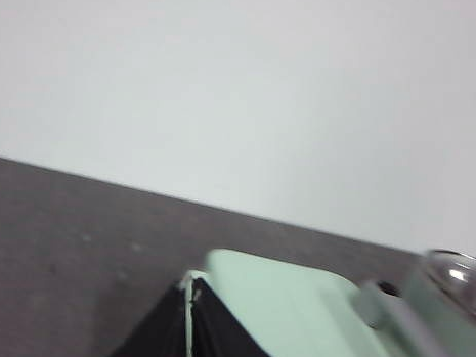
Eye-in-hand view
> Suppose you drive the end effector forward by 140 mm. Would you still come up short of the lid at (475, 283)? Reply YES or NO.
YES
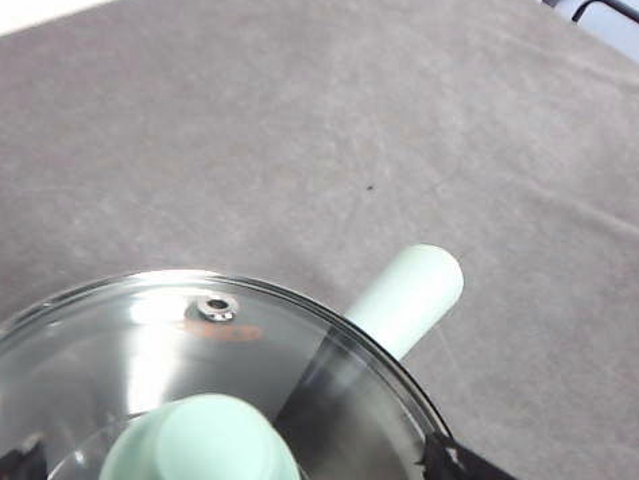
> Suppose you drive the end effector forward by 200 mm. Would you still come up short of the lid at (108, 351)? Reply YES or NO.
NO
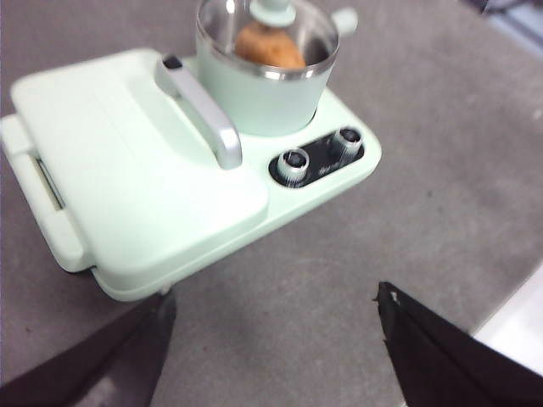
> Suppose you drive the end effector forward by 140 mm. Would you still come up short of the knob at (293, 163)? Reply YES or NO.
YES
